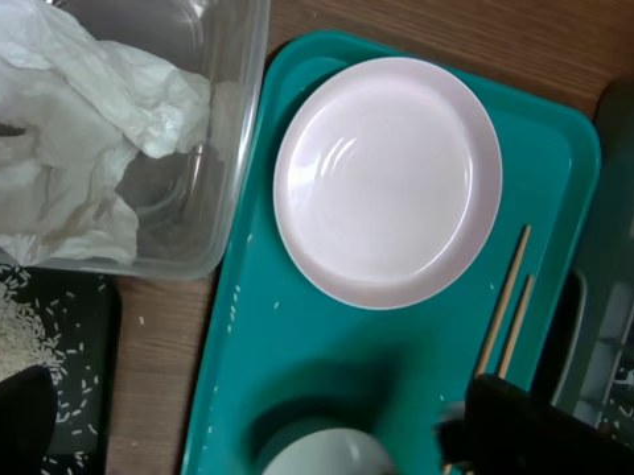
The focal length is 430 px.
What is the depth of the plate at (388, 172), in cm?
32.0
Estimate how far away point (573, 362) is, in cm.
36.3
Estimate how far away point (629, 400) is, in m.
0.326
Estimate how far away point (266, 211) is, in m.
0.320
